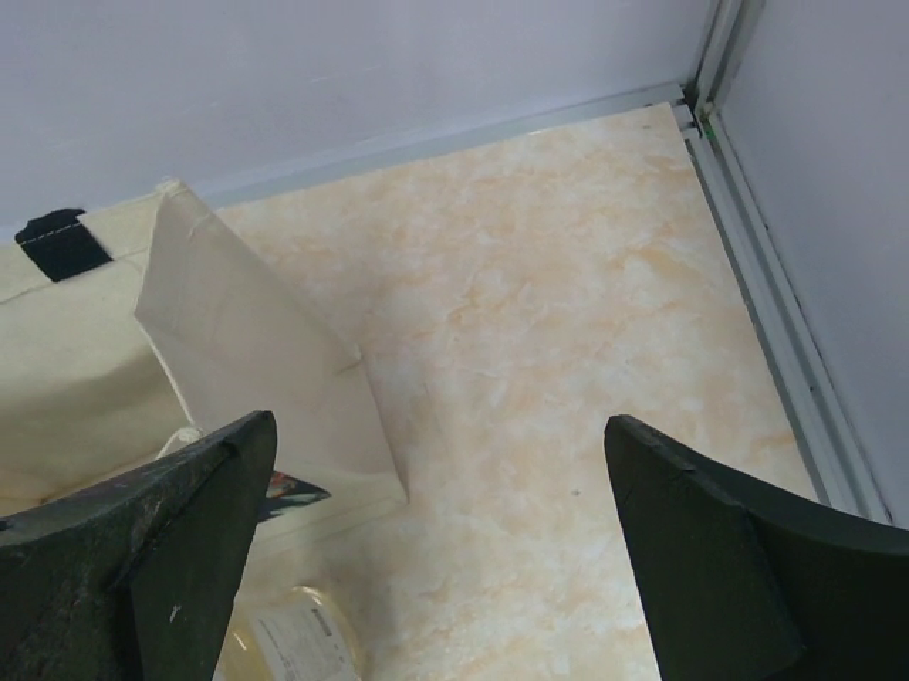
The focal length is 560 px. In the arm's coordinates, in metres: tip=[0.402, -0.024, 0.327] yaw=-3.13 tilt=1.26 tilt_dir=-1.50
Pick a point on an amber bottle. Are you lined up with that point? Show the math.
Amber bottle: pixel (293, 640)
Spot straight below the gripper: (511, 519)
Error right in the image ≈ -0.130 m
Error up in the image ≈ -0.078 m
Image right, in the arm's axes = (cos(yaw), sin(yaw)) = (cos(-3.13), sin(-3.13)) = (-1.000, -0.012)
Image up, in the arm's axes = (-sin(yaw), cos(yaw)) = (0.012, -1.000)
Move = error right * image right + error up * image up = -0.130 * (-1.000, -0.012) + (-0.078) * (0.012, -1.000) = (0.129, 0.080) m
Goal = tip + move = (0.402, -0.024) + (0.129, 0.080) = (0.531, 0.056) m
Length of the move = sqrt(0.129^2 + 0.080^2) = 0.152 m
Lined up (within 0.02 m)? 0.152 >= 0.02, so no
